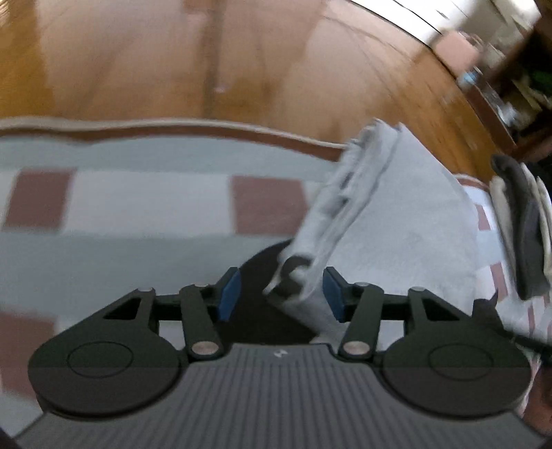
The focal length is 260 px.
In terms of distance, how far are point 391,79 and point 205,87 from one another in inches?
17.25

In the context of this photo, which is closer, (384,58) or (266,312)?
(266,312)

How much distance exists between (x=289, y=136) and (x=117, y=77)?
8.44 inches

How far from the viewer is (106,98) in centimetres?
20.0

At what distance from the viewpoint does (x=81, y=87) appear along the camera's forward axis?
0.191m

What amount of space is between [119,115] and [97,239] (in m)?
0.131

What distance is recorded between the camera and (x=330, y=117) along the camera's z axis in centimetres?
31.3

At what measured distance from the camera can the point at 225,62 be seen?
28.8 cm

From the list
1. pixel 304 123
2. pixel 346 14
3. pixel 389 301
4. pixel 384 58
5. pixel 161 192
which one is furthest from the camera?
pixel 346 14

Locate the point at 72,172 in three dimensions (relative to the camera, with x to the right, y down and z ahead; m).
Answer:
(-0.169, -0.034, 0.154)

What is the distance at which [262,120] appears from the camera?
0.865 feet

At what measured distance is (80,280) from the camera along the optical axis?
126 mm

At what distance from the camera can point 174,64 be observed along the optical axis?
0.253 meters

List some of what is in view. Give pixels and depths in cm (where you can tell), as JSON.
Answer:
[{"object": "wood floor", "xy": [173, 62], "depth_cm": 25.4}, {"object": "soft grey cloth", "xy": [397, 214]}, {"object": "checked rug", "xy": [145, 207], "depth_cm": 16.8}]

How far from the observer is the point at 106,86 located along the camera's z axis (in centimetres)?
20.5

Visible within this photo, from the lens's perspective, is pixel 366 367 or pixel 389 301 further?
pixel 389 301

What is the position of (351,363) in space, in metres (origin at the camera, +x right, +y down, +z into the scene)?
(0.018, 0.038, 0.055)

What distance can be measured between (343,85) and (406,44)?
30.64 inches
